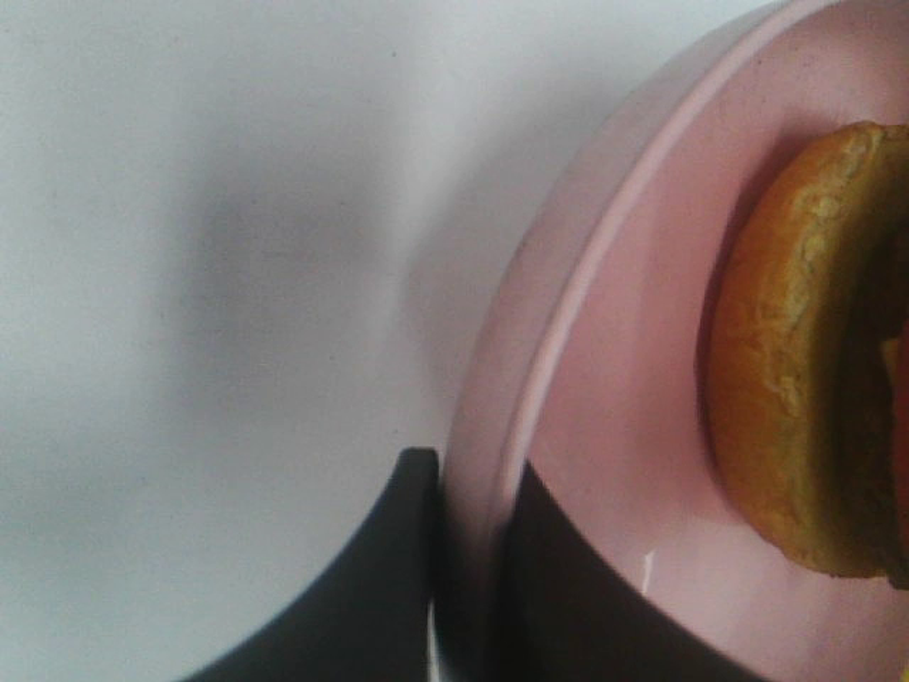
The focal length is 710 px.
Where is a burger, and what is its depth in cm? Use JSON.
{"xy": [808, 355], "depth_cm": 13.7}
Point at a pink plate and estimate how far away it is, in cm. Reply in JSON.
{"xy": [597, 370], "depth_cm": 13.2}
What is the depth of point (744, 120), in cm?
13.9
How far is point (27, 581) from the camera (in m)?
0.14
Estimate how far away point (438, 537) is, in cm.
9.8
